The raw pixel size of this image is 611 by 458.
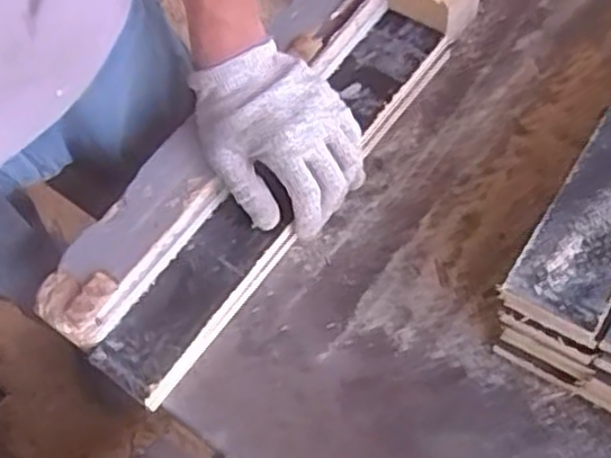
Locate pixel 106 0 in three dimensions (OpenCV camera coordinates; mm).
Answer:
(-143, -164, 562)

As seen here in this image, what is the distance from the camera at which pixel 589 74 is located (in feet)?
2.33

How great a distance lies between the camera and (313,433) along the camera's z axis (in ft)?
1.91

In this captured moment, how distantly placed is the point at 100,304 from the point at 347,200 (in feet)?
0.73

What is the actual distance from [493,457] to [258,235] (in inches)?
9.56

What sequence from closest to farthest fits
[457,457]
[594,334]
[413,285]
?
[594,334]
[457,457]
[413,285]

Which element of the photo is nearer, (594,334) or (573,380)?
(594,334)

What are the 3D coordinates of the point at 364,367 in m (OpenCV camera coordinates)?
(0.045, 0.107, 0.605)

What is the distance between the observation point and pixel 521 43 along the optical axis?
28.34 inches

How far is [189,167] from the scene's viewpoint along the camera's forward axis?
2.067 feet

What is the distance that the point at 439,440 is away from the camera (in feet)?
1.88

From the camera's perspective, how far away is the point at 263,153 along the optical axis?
593 millimetres

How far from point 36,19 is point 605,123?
40.0cm

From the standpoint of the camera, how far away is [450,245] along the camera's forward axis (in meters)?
0.64

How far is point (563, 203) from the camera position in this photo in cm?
54.7

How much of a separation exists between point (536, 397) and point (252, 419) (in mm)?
210

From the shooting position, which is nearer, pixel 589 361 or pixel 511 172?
pixel 589 361

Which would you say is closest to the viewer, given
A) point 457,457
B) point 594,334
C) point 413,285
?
point 594,334

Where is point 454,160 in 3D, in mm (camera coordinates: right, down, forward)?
(126, -58, 676)

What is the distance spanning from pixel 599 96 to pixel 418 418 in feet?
1.07

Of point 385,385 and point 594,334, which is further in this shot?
point 385,385

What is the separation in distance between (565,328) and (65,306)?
357mm

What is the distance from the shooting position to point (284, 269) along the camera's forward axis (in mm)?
650
